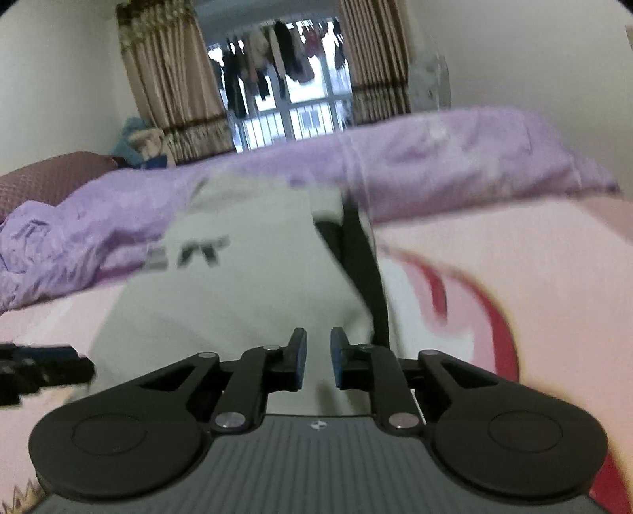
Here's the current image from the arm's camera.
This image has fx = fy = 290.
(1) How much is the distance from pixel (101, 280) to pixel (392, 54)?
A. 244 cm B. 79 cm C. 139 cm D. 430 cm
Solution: A
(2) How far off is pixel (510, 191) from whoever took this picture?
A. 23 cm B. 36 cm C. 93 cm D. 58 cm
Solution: B
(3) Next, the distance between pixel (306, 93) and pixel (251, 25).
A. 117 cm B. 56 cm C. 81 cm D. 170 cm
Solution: A
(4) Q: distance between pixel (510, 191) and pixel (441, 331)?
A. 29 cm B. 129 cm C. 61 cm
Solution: A
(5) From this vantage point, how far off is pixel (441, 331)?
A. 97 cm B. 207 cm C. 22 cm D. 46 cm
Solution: C
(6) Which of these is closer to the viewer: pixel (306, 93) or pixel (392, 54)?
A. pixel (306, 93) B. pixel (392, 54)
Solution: B
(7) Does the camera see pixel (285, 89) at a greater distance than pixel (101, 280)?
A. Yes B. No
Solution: A
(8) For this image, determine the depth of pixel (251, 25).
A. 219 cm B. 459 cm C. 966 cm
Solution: A
